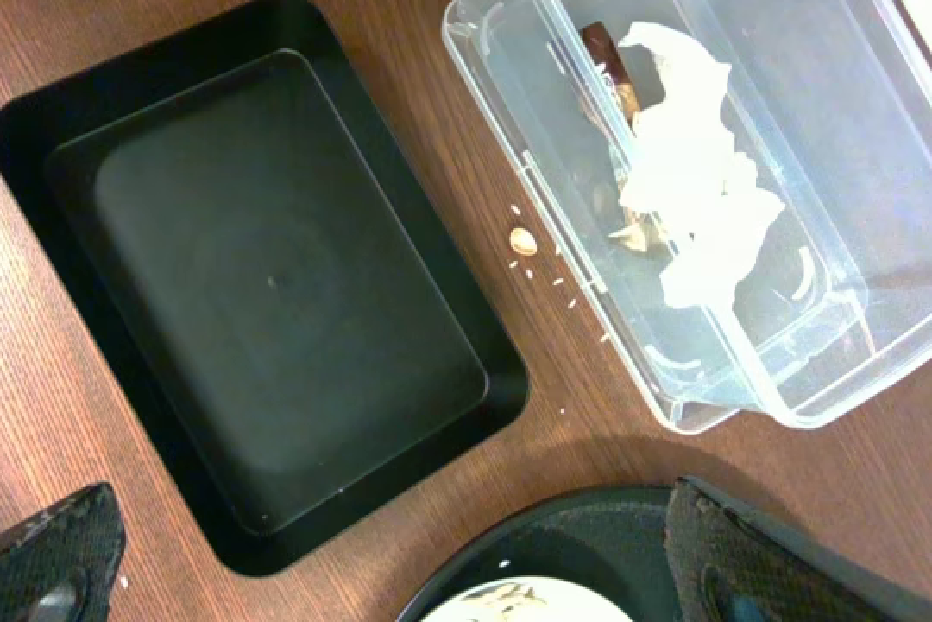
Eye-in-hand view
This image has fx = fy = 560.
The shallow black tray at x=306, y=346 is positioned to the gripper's left.
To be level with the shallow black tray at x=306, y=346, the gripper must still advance 9 inches.
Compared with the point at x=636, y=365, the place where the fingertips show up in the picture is lower.
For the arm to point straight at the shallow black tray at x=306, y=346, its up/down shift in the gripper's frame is 4 inches down.
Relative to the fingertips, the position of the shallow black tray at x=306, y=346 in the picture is higher.
